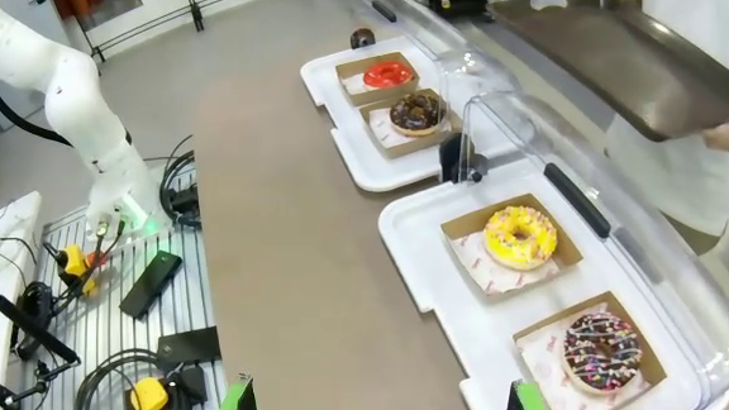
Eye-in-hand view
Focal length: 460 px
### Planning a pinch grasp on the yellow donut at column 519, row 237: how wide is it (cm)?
9.2 centimeters

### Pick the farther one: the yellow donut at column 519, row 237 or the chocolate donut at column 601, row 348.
The yellow donut

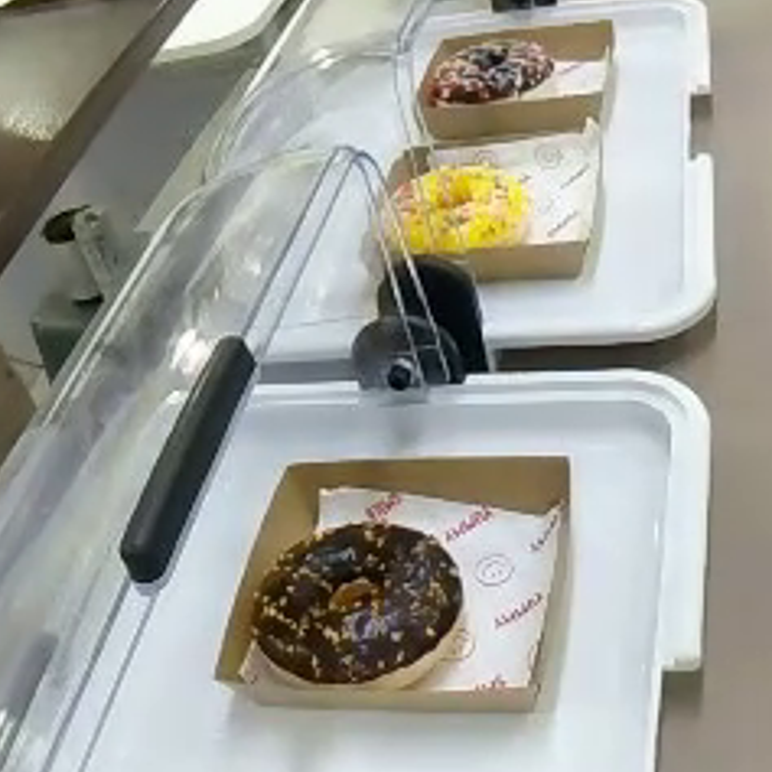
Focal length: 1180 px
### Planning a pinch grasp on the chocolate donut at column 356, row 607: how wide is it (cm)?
9.0 centimeters

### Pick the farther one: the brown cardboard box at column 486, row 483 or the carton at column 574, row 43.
The carton

